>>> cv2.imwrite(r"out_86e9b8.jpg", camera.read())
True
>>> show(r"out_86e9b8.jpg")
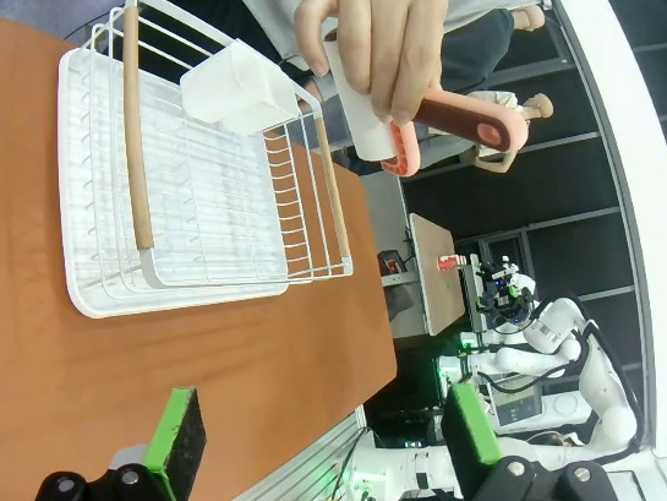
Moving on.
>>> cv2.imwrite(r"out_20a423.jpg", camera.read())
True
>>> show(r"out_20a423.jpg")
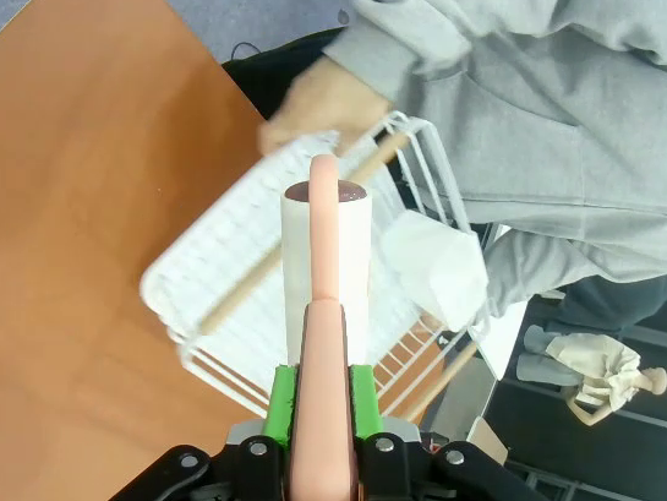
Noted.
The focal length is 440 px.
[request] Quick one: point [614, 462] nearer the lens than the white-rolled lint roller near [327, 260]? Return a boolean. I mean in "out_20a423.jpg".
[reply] False
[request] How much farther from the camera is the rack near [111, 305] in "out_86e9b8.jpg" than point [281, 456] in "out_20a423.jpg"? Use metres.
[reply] 0.32
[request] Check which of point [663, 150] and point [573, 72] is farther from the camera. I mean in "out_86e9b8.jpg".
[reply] point [573, 72]
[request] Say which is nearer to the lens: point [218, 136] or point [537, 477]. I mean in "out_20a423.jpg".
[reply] point [218, 136]
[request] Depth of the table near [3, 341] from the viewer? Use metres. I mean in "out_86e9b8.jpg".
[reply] 0.30
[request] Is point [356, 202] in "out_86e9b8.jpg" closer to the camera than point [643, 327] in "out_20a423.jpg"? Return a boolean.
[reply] True
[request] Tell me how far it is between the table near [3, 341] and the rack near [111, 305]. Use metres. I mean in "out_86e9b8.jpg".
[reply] 0.13
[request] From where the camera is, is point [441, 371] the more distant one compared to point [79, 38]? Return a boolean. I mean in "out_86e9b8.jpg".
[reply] True
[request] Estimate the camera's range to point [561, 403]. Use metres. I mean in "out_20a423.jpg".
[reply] 4.15
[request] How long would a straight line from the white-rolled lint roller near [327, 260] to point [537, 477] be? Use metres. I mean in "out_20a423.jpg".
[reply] 4.92
